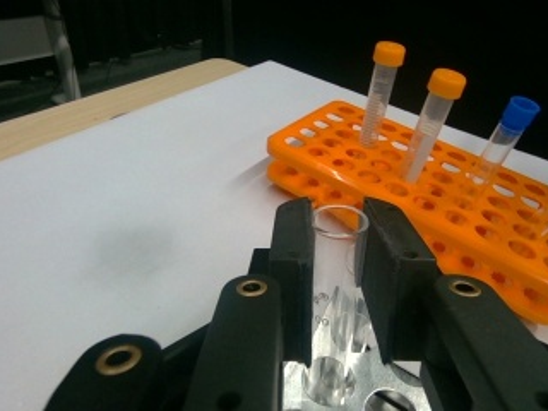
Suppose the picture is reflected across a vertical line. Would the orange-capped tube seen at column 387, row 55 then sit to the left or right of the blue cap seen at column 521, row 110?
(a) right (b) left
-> a
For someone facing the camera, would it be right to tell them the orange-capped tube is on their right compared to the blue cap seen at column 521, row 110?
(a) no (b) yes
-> b
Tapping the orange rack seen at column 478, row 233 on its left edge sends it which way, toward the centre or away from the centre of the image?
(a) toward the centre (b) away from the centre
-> b
